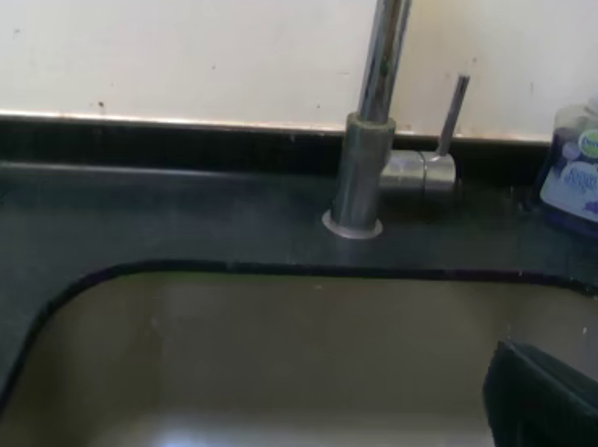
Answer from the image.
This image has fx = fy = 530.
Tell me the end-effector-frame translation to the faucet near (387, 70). Right: 4.2 in, down: 1.5 in, forward: 11.8 in.
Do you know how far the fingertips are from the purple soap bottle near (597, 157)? Around 17.6 in.
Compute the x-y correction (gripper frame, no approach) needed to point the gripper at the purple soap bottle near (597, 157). Right: 11.5 in, down: 4.6 in.
